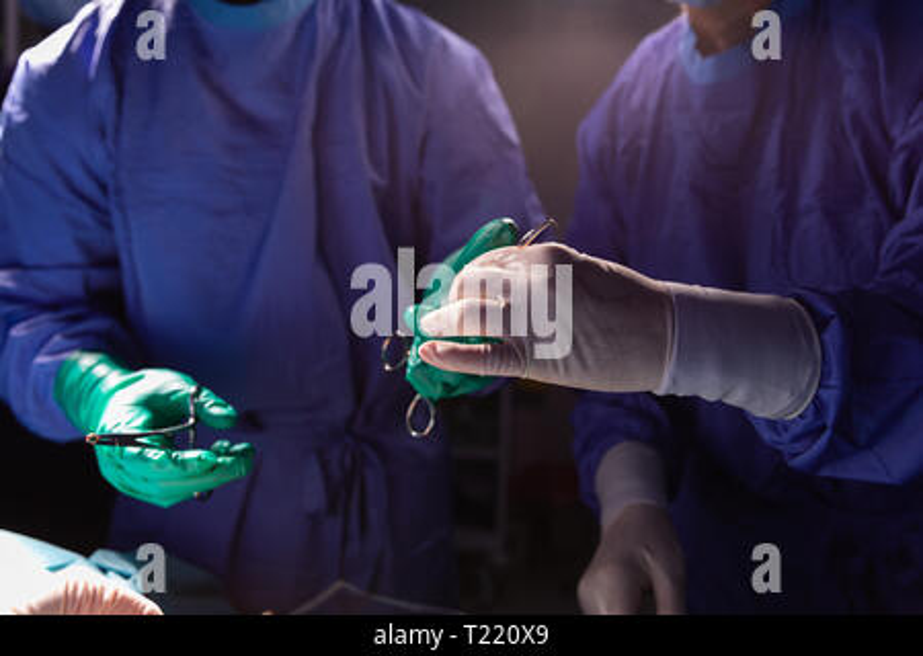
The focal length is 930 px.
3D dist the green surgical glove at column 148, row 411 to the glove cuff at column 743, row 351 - 407mm
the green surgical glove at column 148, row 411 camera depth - 661mm
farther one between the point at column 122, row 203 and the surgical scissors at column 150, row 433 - the point at column 122, row 203
